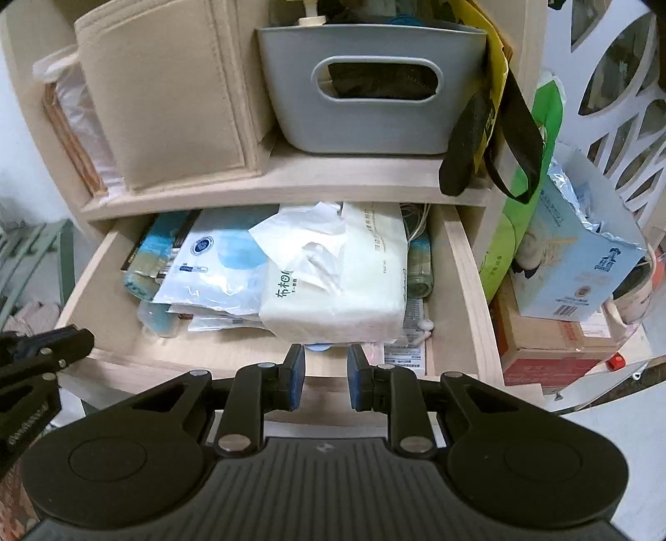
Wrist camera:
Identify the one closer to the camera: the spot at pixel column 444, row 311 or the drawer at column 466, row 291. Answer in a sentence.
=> The nearer to the camera, of the spot at pixel column 444, row 311 and the drawer at column 466, row 291, is the drawer at column 466, row 291.
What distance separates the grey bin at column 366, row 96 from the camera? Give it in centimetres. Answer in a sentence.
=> The grey bin at column 366, row 96 is at a depth of 18.7 cm.
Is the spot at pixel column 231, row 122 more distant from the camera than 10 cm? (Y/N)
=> Y
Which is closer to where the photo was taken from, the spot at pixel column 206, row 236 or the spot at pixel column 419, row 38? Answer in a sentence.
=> Between the spot at pixel column 206, row 236 and the spot at pixel column 419, row 38, the lens is nearest to the spot at pixel column 419, row 38.
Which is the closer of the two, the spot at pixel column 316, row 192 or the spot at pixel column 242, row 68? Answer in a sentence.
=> Comparing the spot at pixel column 316, row 192 and the spot at pixel column 242, row 68, the smaller distance from the camera belongs to the spot at pixel column 242, row 68.
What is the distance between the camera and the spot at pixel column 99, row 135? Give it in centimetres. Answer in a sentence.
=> The distance from the camera to the spot at pixel column 99, row 135 comes out to 19.9 cm.
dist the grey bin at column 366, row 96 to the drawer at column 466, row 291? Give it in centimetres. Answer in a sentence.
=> The segment joining the grey bin at column 366, row 96 and the drawer at column 466, row 291 has a length of 15.2 cm.
